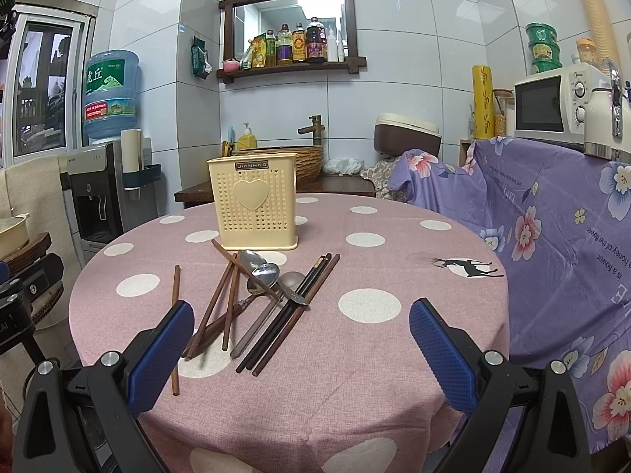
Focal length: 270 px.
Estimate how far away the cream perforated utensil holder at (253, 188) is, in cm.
44.9
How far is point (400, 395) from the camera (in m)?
0.17
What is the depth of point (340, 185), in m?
1.01
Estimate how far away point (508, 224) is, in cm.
70.1
